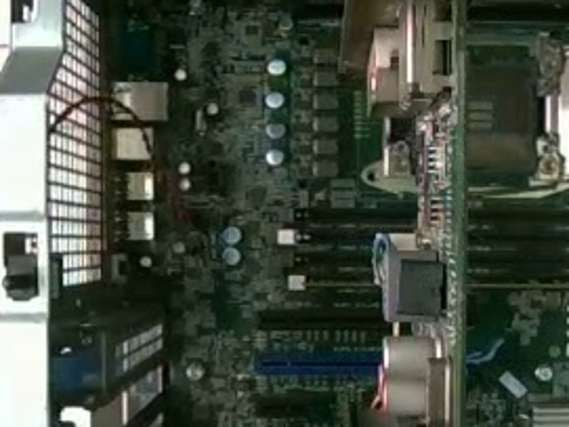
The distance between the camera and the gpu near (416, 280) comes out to 13.4 centimeters.
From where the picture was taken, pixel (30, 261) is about 24.5 centimeters away.
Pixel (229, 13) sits 39.5 centimeters from the camera.
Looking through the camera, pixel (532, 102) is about 38.2 centimeters away.
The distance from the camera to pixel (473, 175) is 38.4 centimeters.
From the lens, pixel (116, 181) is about 37.6 centimeters away.
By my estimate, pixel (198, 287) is 39.2 centimeters from the camera.
